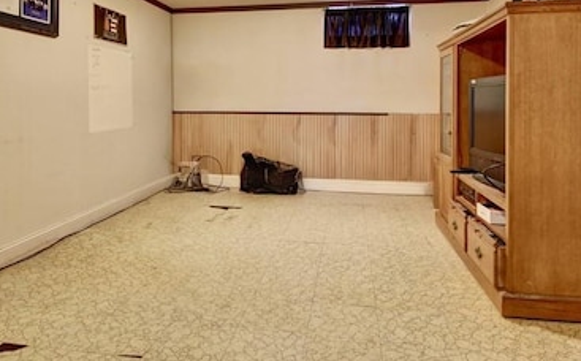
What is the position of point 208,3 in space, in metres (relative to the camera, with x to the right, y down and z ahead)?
(-1.05, -2.23, 5.08)

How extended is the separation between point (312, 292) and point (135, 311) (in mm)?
1000

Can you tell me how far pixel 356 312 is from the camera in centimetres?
238

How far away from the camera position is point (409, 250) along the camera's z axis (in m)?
3.34

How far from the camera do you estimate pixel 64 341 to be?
2.03 m

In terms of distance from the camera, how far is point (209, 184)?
18.5 feet

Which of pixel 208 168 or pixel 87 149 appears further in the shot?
pixel 208 168

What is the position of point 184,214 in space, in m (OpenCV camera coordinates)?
(-1.07, 0.32, 4.25)

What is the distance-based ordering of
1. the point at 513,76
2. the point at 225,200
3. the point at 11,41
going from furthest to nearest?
the point at 225,200 > the point at 11,41 > the point at 513,76

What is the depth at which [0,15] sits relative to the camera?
103 inches

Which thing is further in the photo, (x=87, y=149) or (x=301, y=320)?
(x=87, y=149)

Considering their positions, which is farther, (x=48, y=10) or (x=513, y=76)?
(x=48, y=10)

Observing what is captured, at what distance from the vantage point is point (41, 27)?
9.87ft

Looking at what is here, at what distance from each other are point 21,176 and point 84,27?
1.45 meters

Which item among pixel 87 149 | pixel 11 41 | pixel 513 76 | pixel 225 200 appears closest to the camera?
pixel 513 76

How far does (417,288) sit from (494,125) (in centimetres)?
114

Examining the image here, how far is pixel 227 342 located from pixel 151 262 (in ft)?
3.88

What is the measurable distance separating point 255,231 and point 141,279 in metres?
1.22

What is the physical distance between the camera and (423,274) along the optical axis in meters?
2.91

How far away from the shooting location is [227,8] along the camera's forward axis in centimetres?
527

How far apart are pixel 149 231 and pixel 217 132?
2.21 m

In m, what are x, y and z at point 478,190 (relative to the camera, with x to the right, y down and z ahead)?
(1.21, 0.05, 2.86)

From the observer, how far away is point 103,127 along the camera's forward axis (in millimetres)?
3921
